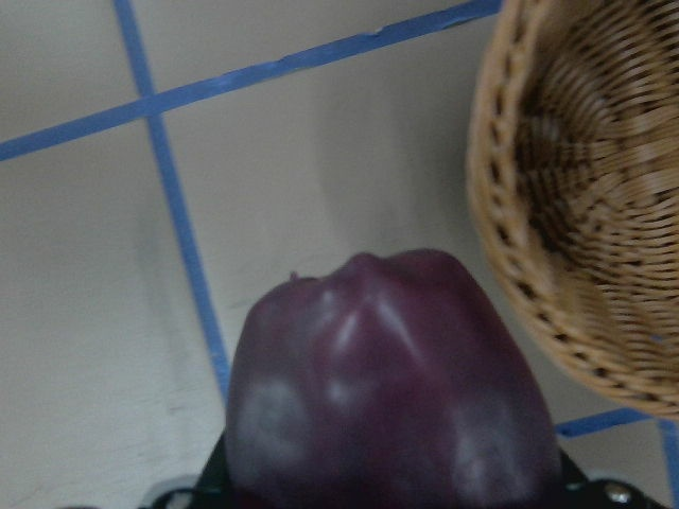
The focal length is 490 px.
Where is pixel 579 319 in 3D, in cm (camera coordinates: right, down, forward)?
(10.1, 3.0, 21.2)

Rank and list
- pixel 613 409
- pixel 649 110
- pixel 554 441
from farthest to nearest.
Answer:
pixel 613 409
pixel 649 110
pixel 554 441

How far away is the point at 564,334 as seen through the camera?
20.3cm

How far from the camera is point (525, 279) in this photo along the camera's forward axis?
199mm

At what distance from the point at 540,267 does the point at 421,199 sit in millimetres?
83

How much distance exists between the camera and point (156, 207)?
0.890ft

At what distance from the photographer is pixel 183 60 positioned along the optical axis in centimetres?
26.2

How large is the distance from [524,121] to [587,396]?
15.7 cm

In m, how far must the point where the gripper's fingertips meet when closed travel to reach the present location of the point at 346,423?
0.050

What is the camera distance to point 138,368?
281mm

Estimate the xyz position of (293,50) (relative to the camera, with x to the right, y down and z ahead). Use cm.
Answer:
(-2.8, -10.7, 26.0)

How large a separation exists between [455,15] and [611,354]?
0.597 ft

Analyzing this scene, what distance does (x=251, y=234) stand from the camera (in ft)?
0.889

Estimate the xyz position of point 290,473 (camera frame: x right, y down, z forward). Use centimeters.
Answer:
(-1.3, 5.2, 11.4)

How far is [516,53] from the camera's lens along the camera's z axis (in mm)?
191

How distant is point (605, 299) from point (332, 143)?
0.161 metres

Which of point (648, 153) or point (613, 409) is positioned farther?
point (613, 409)

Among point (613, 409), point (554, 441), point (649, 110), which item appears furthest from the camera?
point (613, 409)

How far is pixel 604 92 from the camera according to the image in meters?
0.250

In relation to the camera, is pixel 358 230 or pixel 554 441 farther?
pixel 358 230

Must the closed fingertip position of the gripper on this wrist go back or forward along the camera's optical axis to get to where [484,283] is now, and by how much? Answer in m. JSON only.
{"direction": "forward", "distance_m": 0.109}

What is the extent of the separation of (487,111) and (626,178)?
109 millimetres

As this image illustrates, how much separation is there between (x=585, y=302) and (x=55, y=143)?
28.9 cm

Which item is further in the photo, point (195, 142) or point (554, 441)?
point (195, 142)

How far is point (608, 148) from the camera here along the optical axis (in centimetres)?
25.3

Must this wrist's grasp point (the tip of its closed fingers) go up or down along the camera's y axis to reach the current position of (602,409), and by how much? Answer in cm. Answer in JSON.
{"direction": "down", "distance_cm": 3.0}

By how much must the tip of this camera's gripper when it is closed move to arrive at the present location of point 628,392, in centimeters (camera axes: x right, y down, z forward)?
(10.7, -0.1, 4.4)
